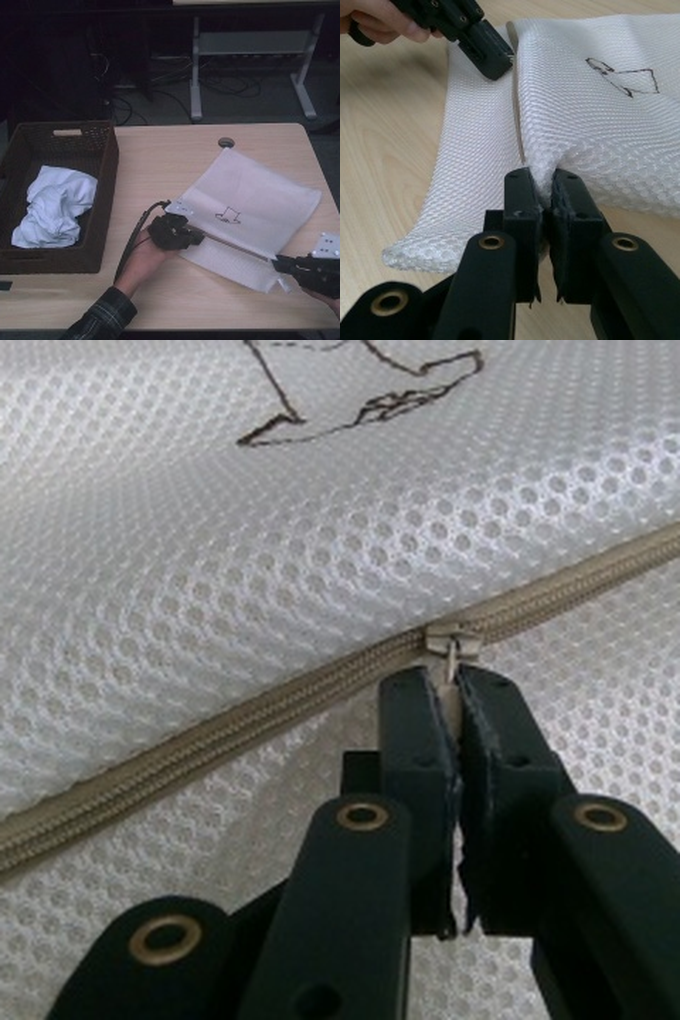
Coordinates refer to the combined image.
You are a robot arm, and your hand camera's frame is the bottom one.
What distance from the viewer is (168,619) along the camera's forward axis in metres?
0.090

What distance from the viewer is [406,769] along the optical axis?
72 millimetres

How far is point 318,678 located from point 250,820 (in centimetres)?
2.5

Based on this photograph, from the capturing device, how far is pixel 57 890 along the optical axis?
95mm

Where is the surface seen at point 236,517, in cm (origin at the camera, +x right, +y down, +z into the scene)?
(-1.7, -2.6, 10.1)

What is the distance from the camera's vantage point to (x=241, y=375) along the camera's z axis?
16.8 centimetres

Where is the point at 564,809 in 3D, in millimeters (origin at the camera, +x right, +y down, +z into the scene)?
(25, 14, 67)

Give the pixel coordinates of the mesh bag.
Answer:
(213, 553)

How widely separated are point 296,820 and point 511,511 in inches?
2.33

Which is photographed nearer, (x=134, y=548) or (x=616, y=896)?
(x=616, y=896)

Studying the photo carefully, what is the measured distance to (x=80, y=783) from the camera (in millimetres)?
95

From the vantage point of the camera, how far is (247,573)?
0.296 ft

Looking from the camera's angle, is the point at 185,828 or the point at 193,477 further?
the point at 193,477

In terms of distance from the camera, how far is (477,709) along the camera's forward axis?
84 mm

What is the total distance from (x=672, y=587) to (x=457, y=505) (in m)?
0.045

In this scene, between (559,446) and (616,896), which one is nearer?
(616,896)

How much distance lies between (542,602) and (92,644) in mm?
69

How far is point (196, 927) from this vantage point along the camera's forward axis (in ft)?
0.187
